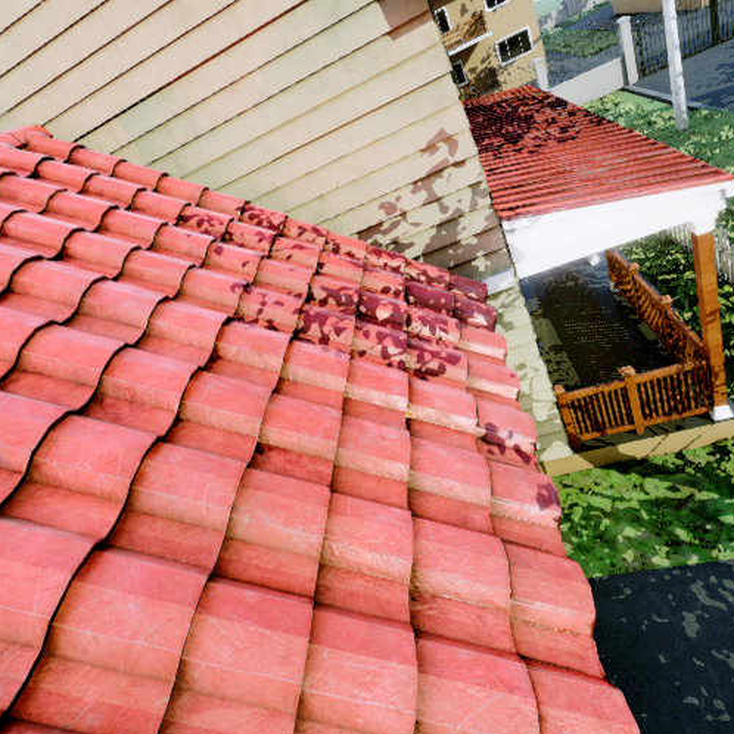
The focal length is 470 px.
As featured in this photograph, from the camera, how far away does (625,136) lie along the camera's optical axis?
6.03 m

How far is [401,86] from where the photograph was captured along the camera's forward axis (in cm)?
400

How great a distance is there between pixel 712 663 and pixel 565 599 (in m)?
3.72

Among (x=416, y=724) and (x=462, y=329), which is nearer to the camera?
(x=416, y=724)

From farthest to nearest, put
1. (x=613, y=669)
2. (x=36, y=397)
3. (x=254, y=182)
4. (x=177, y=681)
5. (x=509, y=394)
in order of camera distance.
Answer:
(x=613, y=669)
(x=254, y=182)
(x=509, y=394)
(x=36, y=397)
(x=177, y=681)

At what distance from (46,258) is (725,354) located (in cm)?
869

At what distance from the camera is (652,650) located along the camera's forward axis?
504cm

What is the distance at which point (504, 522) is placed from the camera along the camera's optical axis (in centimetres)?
269

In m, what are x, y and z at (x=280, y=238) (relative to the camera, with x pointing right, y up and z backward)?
(-0.80, 1.20, -4.23)

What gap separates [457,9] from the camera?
26.2 metres

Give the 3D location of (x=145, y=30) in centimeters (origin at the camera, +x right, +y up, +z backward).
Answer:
(-195, 296, -380)

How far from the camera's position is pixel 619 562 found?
5.76 meters

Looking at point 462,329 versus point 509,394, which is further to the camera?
point 462,329

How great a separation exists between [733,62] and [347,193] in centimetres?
1992

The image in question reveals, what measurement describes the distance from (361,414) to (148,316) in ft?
4.71

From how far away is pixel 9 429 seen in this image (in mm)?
1938

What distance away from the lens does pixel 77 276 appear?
2790 millimetres

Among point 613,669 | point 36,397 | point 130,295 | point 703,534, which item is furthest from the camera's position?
point 703,534

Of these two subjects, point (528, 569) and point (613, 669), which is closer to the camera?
point (528, 569)

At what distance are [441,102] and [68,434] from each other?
12.8ft

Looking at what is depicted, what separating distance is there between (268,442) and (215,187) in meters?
3.25

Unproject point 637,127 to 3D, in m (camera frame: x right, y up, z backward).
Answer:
(8.87, 7.95, -15.48)

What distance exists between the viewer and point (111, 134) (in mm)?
4349
